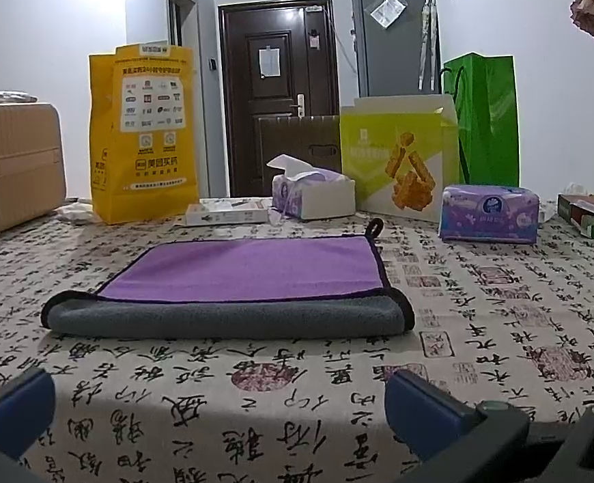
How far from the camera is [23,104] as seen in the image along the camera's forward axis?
82.6 cm

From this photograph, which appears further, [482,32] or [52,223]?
[482,32]

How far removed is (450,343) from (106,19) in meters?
3.16

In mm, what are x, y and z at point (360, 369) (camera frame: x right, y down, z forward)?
(43, 83, 325)

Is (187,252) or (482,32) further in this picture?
(482,32)

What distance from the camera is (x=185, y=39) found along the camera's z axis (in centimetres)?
423.4

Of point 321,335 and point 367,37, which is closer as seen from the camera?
point 321,335

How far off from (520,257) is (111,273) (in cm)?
47.7

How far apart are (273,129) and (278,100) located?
3605 mm

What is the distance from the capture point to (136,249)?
649 mm

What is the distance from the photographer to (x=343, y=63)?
4.79 m

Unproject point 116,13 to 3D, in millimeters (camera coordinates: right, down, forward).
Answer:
(-1094, -1454, 2826)

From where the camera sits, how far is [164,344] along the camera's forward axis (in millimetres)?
366

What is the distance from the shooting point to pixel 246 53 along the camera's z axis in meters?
4.92

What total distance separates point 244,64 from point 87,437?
199.11 inches

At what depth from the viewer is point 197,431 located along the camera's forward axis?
0.906 feet

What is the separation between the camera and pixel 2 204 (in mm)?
760
